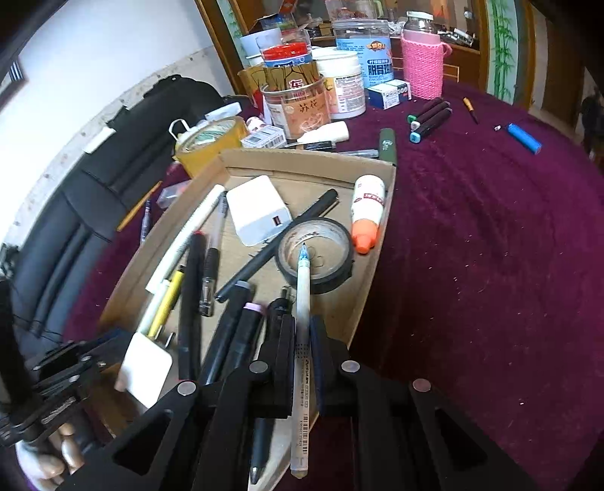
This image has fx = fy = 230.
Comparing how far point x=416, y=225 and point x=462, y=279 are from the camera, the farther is point x=416, y=225.
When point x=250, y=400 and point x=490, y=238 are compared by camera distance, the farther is point x=490, y=238.
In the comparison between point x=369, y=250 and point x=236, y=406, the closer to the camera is point x=236, y=406.
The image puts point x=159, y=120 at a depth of 87.9 centimetres.
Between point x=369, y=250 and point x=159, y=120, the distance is 126.7 centimetres.
